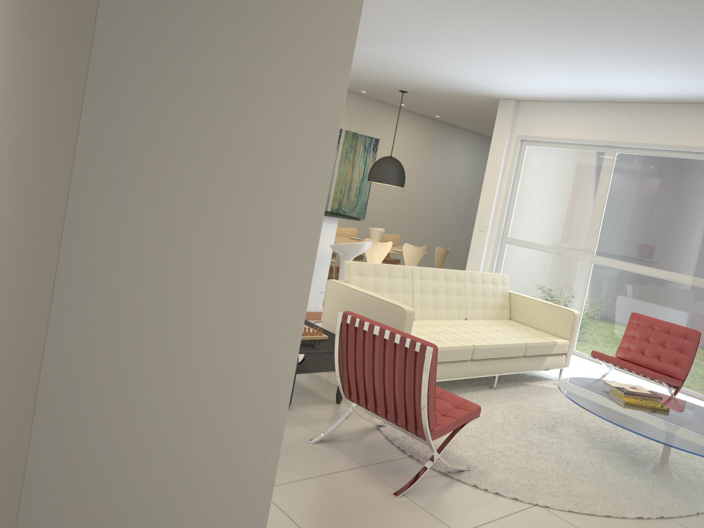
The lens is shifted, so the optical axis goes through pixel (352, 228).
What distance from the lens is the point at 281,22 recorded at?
6.00ft

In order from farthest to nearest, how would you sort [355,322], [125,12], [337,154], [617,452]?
1. [337,154]
2. [617,452]
3. [355,322]
4. [125,12]

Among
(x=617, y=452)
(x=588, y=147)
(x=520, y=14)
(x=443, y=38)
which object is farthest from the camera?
(x=588, y=147)

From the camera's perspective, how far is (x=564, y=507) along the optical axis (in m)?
3.41

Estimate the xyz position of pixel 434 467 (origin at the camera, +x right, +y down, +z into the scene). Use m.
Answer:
(0.49, 1.41, 3.60)

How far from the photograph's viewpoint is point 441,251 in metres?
9.58

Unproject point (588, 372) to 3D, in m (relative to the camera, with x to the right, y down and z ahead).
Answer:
(2.66, 1.62, 6.85)

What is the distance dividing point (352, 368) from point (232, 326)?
6.02 ft

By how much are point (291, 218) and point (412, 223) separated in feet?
33.8

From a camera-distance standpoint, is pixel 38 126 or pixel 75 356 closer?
pixel 75 356

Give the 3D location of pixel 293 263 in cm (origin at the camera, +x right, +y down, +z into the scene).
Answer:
(-19, 12, 201)

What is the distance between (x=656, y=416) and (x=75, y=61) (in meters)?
4.12

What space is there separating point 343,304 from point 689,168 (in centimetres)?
449

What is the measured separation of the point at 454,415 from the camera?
11.5 ft

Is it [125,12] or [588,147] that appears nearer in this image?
[125,12]

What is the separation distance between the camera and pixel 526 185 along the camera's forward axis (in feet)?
27.7

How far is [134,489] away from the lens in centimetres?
178

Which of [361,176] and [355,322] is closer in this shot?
[355,322]

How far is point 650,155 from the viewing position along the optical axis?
7.21 meters

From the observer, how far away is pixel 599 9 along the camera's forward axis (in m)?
4.57

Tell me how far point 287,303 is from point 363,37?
525cm

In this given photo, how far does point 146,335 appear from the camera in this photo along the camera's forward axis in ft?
5.65

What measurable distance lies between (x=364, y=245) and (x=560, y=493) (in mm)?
3337
